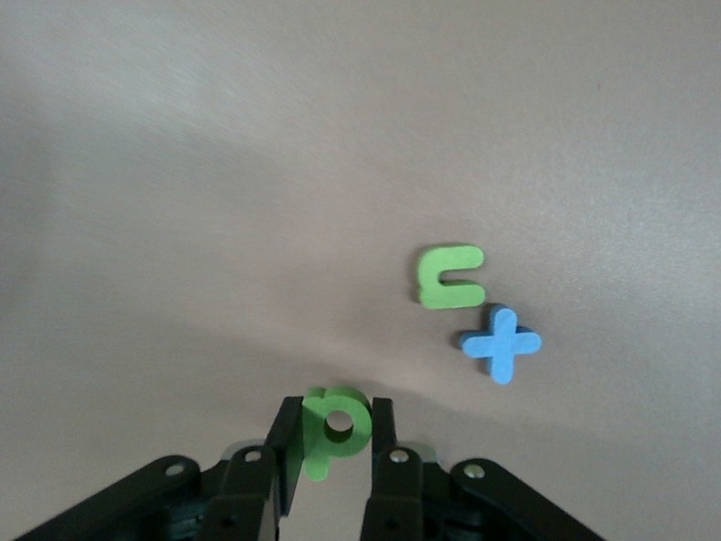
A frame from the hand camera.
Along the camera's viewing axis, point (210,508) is 9.0 cm out.
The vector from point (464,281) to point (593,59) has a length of 9.2 cm.
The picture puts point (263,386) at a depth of 17.7 cm.
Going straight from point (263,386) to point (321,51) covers 13.0 cm.
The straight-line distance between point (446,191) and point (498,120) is 3.1 cm.
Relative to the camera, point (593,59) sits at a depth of 15.5 cm.
